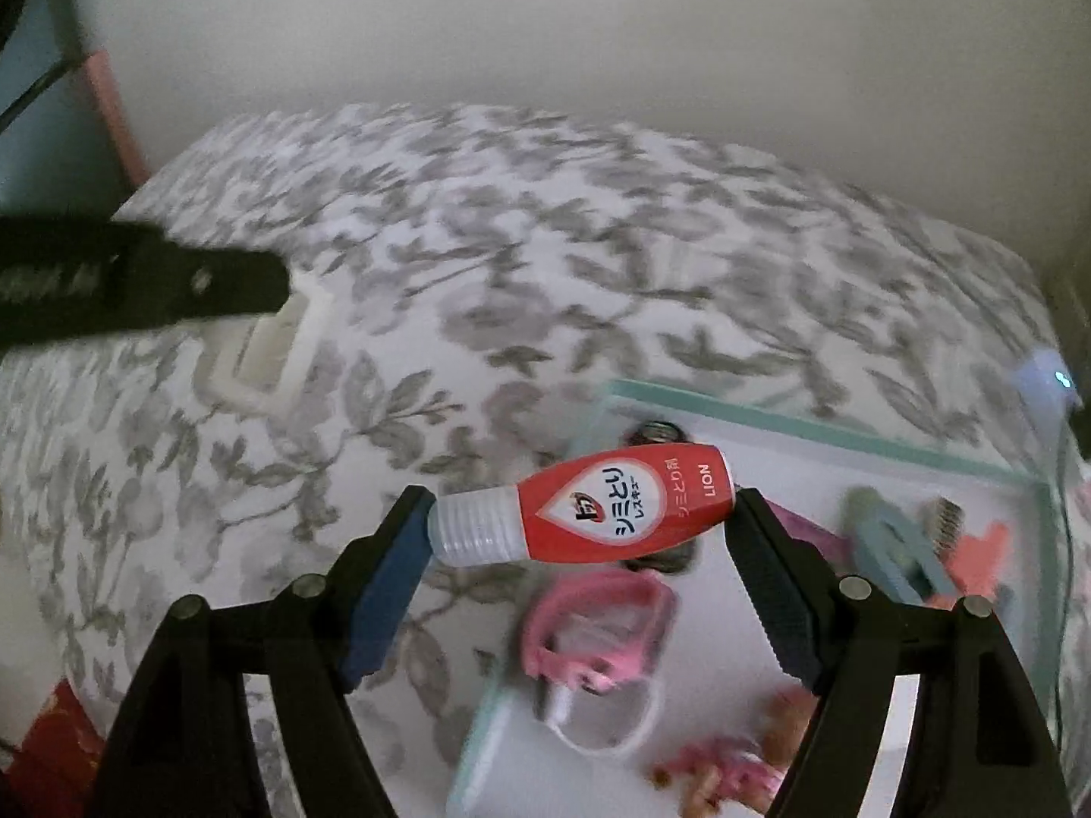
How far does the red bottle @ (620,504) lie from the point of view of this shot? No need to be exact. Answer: approximately 10 centimetres
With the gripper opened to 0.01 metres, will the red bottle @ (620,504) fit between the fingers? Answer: no
